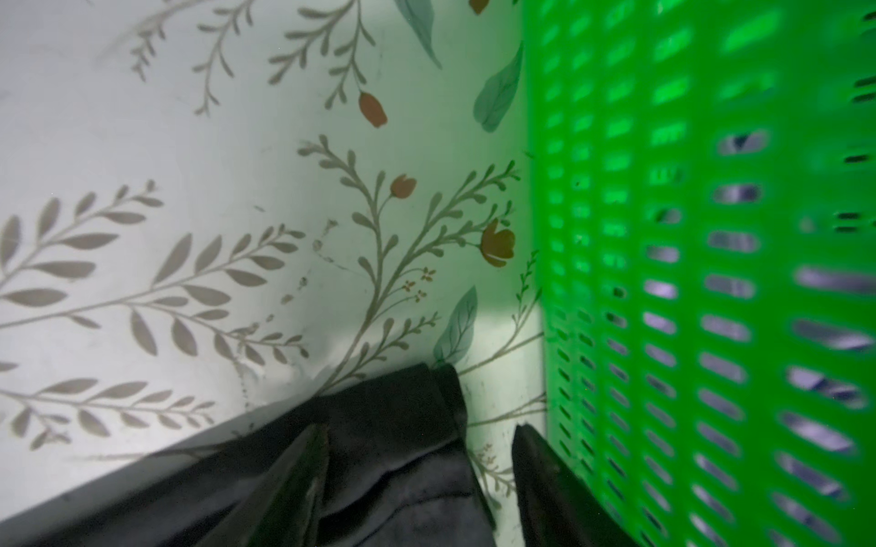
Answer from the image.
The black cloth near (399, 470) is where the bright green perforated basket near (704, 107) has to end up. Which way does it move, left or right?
left

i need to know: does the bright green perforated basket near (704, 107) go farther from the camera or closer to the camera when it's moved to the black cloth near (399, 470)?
farther

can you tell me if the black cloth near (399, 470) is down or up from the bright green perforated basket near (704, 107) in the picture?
down

